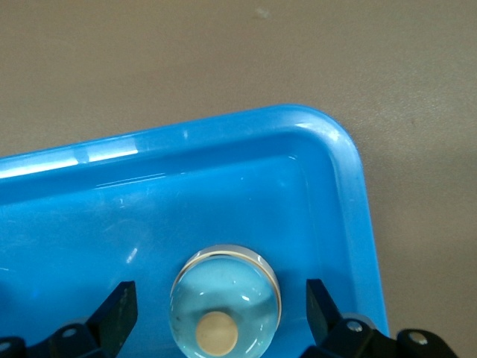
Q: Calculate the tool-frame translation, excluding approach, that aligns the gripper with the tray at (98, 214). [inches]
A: Go 3.0 inches left and 1.4 inches up.
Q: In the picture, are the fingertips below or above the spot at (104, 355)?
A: The fingertips appear above the spot at (104, 355) in the picture.
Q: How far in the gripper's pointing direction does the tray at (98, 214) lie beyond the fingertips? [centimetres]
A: Estimated 2.0 centimetres.
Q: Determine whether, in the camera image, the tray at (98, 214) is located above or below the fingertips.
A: The tray at (98, 214) appears above the fingertips in the camera image.
